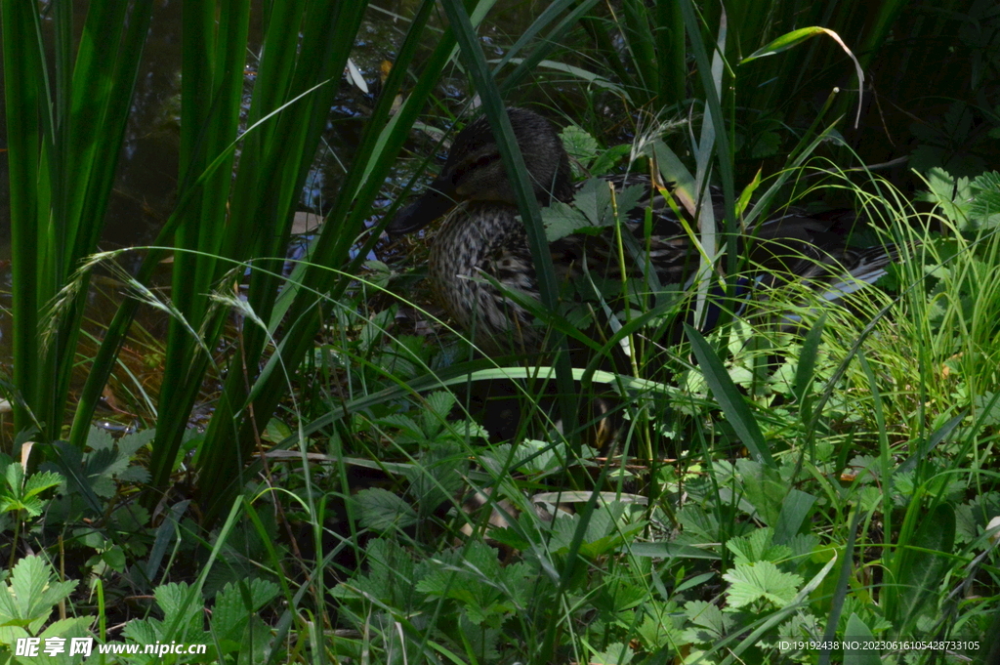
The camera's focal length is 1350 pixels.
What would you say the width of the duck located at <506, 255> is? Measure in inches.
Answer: 7.3 inches
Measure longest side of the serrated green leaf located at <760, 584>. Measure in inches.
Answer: 1.7 inches
